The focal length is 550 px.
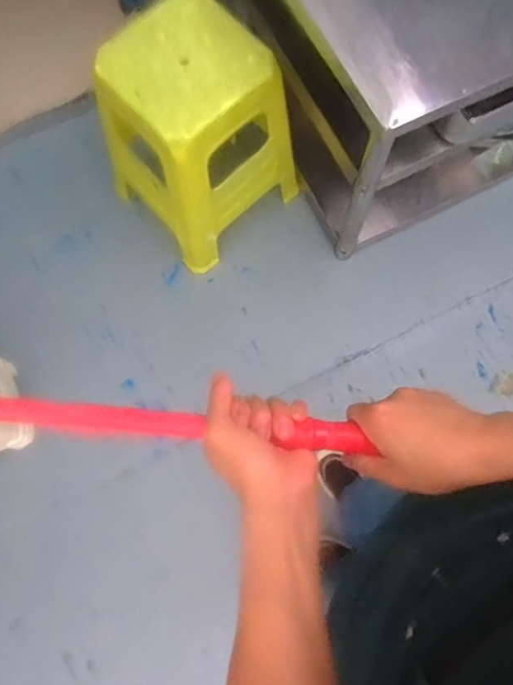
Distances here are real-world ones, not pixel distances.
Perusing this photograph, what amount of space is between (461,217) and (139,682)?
1.41m

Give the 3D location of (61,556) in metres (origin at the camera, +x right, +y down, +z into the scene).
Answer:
(-0.463, 0.508, 1.282)

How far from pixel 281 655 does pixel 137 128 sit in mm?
1012

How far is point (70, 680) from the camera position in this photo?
1.22 meters

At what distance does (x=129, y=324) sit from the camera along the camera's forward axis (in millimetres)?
1418

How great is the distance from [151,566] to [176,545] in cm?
7.5

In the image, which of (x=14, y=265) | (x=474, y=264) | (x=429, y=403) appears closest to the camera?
(x=429, y=403)

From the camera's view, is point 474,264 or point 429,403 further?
point 474,264

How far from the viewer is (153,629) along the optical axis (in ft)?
4.14

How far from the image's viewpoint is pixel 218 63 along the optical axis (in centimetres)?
107.5

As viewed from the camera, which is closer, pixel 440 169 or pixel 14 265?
pixel 440 169

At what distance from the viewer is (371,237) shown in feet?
4.76

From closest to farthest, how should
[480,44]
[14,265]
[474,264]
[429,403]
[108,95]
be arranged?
[429,403] < [480,44] < [108,95] < [474,264] < [14,265]

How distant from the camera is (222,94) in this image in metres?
1.05

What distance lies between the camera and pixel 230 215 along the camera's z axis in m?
1.35

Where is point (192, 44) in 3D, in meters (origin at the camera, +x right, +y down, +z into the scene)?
(-0.126, -0.585, 1.076)

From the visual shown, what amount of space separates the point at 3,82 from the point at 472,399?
1.64 m

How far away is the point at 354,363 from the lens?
1.39 m

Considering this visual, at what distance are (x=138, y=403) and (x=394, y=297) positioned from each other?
71.3 cm

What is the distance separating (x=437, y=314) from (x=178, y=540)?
2.875 ft

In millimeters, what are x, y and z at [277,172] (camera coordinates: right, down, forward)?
(55, -443, 1433)

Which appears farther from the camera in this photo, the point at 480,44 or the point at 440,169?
the point at 440,169

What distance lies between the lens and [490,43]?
897mm
